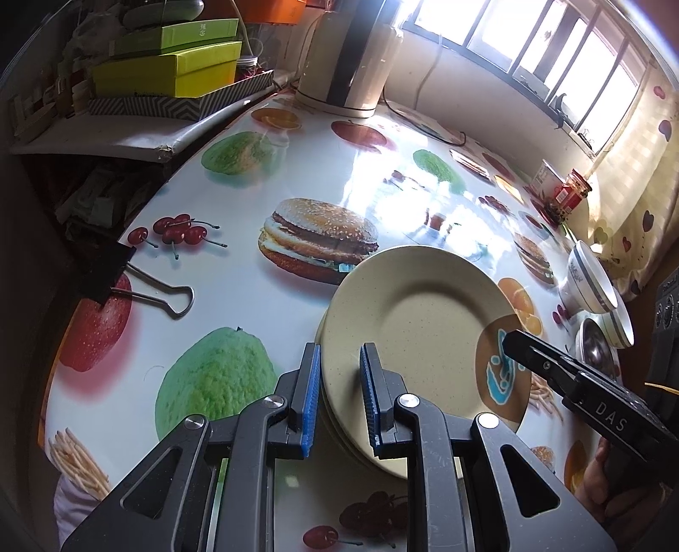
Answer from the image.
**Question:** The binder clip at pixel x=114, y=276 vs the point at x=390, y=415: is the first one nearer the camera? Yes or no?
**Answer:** no

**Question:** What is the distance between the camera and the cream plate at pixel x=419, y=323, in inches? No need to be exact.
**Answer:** ~6 inches

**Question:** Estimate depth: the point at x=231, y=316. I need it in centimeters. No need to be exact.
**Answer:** ~15 centimeters

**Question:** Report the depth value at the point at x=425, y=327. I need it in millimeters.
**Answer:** ~151 millimeters

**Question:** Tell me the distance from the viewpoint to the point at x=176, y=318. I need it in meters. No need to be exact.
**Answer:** ~0.14 meters

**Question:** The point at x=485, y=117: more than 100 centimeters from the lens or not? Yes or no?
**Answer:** no

